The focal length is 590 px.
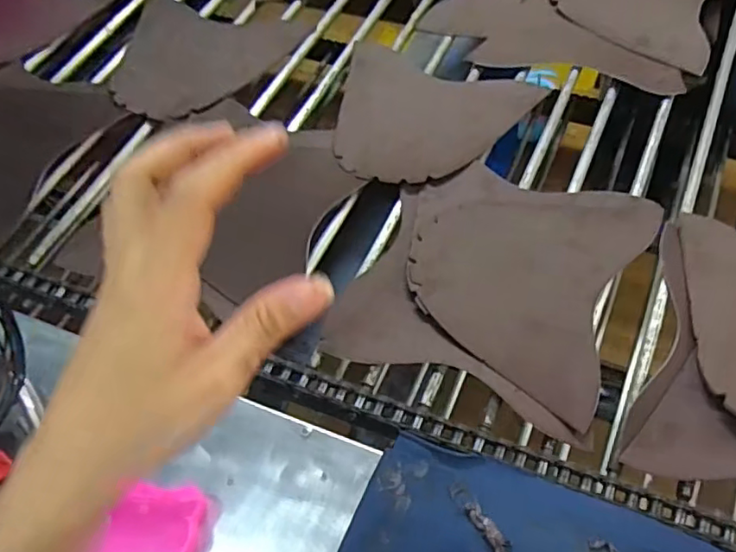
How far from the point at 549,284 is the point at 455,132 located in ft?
0.780

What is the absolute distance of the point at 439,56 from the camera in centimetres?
79.7

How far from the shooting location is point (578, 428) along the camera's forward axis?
478 millimetres

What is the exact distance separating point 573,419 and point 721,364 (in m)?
0.143

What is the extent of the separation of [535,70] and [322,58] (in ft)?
0.916

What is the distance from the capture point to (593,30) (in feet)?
2.548

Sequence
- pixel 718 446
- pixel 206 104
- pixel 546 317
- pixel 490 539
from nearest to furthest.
1. pixel 490 539
2. pixel 718 446
3. pixel 546 317
4. pixel 206 104

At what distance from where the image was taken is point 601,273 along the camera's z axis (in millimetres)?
561

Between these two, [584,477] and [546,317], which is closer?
[584,477]

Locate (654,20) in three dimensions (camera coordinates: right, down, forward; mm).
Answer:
(366, -320, 766)

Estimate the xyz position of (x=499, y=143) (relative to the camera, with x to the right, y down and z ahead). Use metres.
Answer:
(0.155, -0.149, 0.697)

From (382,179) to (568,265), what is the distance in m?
0.228

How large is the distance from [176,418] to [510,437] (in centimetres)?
34.5

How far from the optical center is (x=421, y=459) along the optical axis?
0.465m

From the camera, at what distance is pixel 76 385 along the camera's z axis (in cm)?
22.7

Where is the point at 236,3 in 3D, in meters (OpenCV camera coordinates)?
(-0.179, -0.377, 0.917)

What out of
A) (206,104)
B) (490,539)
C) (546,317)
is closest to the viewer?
(490,539)

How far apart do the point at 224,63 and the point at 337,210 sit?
0.309m

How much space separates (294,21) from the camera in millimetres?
880

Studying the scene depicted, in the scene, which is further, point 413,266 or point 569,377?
point 413,266

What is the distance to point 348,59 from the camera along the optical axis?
0.811 m

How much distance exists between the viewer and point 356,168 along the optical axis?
2.245ft

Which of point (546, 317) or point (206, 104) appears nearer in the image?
point (546, 317)
